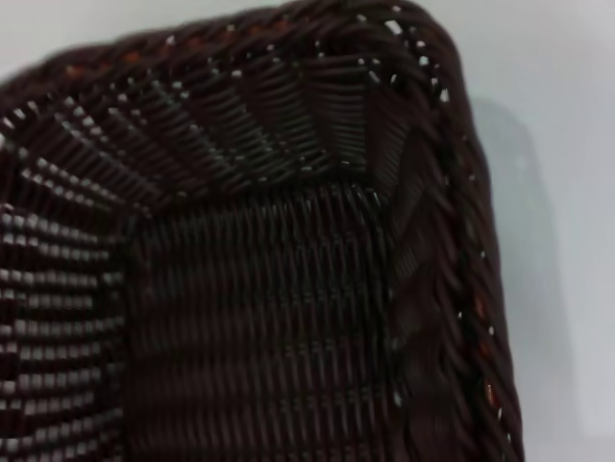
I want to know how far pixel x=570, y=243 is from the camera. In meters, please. Around 0.271 meters
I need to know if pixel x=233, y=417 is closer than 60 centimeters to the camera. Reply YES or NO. YES
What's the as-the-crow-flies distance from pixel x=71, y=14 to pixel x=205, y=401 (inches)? Around 9.1 inches
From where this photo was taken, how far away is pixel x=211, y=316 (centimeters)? Around 29.2 centimeters
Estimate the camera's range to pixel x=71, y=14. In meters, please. Around 0.340 meters
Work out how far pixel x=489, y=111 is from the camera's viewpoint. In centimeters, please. Around 29.0 centimeters
